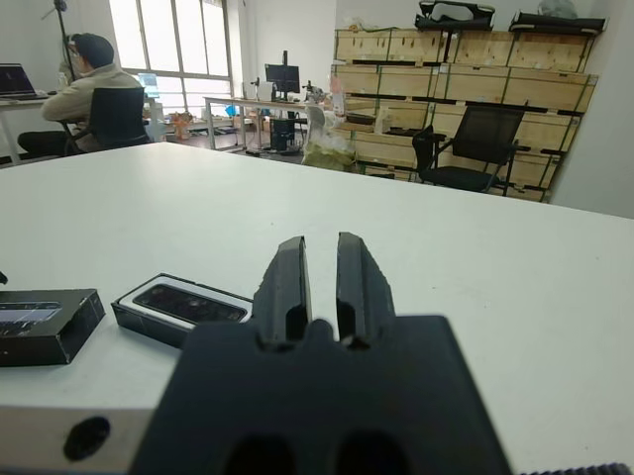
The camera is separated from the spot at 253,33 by 411 centimetres.
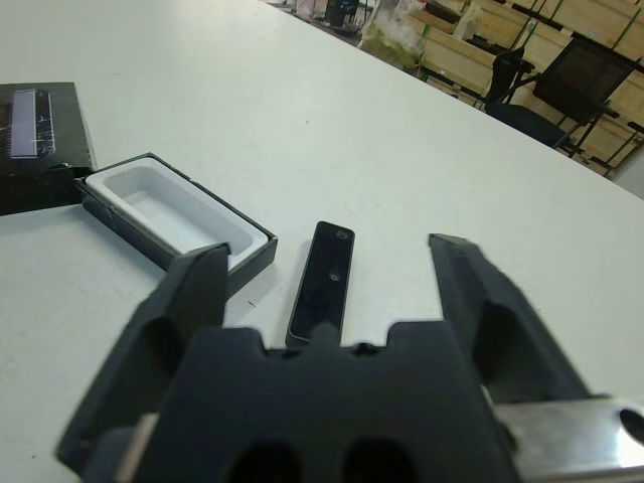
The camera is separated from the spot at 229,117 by 29 centimetres.
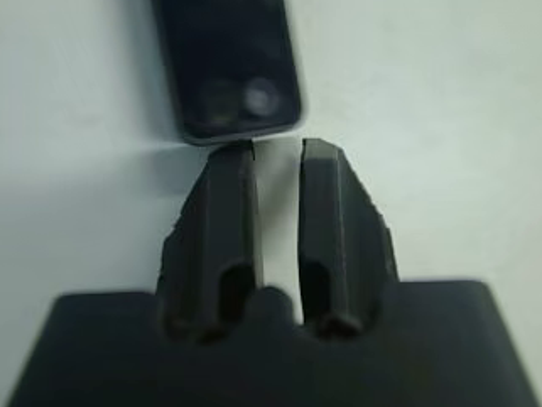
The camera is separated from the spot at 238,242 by 8 centimetres.
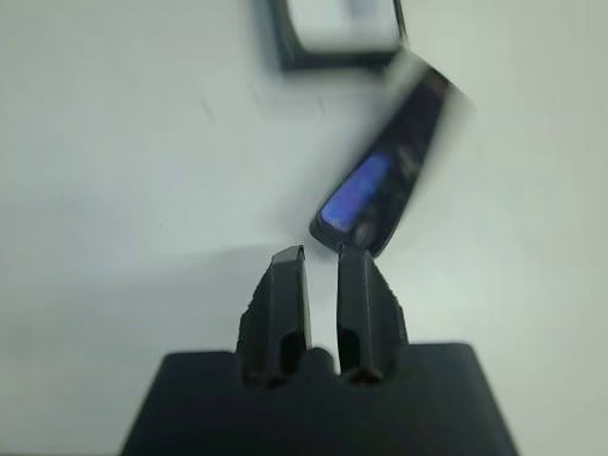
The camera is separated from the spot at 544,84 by 18 centimetres.
